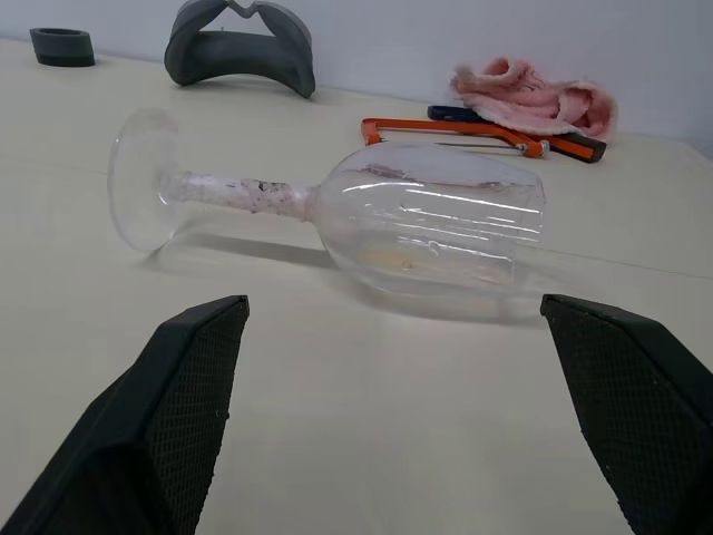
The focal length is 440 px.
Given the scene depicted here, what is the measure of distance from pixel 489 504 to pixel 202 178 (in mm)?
191

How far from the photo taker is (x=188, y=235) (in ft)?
0.764

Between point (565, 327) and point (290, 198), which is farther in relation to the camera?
point (290, 198)

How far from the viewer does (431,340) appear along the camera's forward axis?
190mm

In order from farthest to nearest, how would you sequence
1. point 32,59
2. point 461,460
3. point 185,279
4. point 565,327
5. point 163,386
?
point 32,59, point 185,279, point 461,460, point 565,327, point 163,386

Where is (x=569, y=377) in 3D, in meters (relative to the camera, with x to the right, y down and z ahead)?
(0.046, 0.023, 0.092)

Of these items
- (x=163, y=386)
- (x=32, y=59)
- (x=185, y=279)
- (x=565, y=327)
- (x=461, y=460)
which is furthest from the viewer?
(x=32, y=59)

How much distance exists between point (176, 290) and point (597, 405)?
172 mm

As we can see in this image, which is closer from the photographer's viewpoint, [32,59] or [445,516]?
[445,516]

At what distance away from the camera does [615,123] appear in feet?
1.652

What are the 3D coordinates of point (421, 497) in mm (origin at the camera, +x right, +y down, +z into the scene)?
(20, 67, 127)

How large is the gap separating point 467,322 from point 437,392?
49 millimetres

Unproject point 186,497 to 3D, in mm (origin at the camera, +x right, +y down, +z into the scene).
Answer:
(-25, 35, 67)

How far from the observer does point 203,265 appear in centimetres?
21.4

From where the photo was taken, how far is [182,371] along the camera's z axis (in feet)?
0.217

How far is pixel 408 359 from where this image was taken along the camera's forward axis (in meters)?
0.178

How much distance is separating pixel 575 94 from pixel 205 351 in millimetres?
546

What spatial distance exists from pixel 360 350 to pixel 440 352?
34 mm

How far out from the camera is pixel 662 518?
6.5cm

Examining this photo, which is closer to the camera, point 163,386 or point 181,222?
point 163,386

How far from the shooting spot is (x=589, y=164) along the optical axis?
0.454m

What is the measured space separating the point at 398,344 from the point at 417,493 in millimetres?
66

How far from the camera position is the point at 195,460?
0.070 meters
